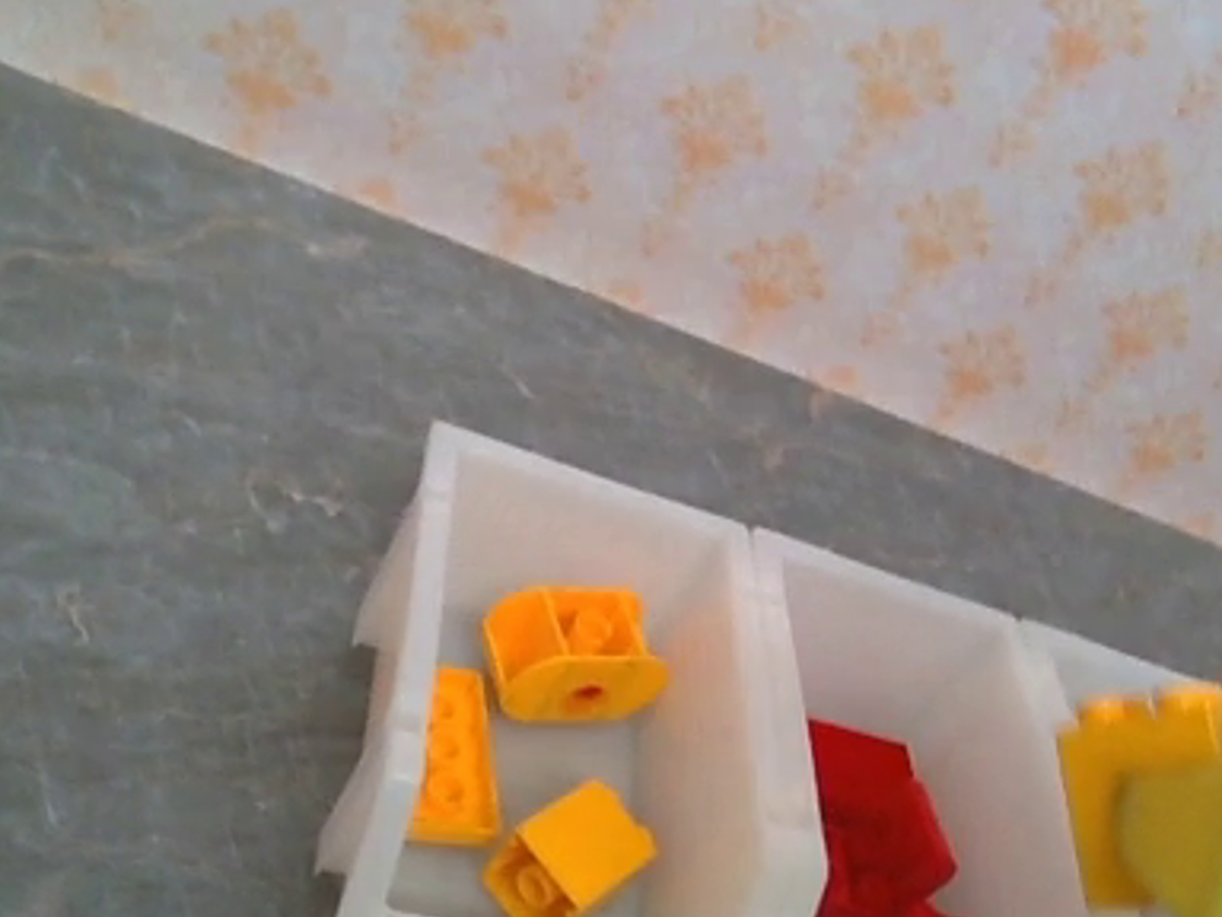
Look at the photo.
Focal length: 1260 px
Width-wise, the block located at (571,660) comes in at 0.06 metres.
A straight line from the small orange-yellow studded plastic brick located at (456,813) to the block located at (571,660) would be 0.06 metres long.
